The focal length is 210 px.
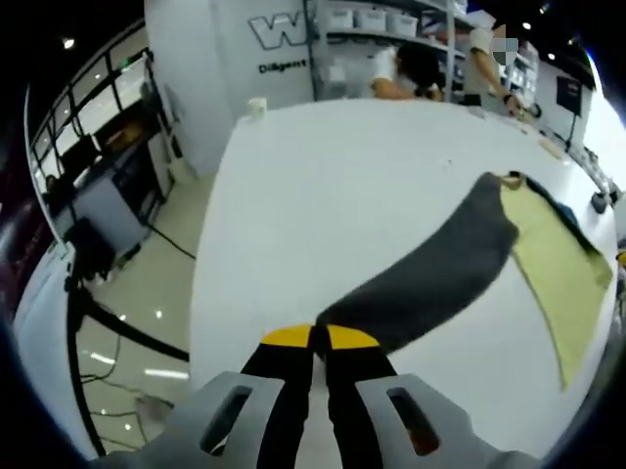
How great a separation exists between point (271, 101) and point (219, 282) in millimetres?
2484

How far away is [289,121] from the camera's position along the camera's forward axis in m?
0.579

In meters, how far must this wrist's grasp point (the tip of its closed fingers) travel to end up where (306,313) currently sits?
0.079

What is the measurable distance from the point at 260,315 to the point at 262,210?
16.2 cm

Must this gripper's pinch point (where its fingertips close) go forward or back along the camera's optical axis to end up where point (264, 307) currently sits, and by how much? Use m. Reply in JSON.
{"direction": "forward", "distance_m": 0.080}

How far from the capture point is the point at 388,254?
0.235 meters

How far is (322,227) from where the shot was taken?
0.272m

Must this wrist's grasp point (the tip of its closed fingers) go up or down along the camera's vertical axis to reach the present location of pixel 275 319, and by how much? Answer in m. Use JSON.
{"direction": "down", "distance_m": 0.034}

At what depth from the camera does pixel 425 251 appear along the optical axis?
229mm

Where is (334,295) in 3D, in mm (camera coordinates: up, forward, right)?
(-62, 209, 16)

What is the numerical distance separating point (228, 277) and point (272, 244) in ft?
0.229

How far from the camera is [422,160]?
37.3 centimetres

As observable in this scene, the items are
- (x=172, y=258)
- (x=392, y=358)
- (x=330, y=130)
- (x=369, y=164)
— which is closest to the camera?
(x=392, y=358)

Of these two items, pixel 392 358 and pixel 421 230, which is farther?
pixel 421 230

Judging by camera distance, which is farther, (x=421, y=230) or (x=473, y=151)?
(x=473, y=151)

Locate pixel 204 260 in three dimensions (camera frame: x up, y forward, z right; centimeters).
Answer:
(-3.3, 25.0, -15.3)

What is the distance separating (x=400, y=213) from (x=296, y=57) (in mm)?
2503

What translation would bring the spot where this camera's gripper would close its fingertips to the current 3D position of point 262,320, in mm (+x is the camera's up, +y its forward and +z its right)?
(-37, 71, -55)

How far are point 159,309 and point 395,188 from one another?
4.841 ft

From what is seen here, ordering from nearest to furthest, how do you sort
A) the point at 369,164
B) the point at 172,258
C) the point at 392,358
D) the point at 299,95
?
the point at 392,358 < the point at 369,164 < the point at 172,258 < the point at 299,95

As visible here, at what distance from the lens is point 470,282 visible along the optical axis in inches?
7.53

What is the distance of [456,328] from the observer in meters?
0.165

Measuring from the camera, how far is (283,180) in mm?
352

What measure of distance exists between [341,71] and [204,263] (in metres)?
1.845

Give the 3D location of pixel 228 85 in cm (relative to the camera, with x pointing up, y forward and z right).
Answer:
(167.8, 171.0, -100.6)

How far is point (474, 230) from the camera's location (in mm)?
239

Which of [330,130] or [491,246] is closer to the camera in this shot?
[491,246]
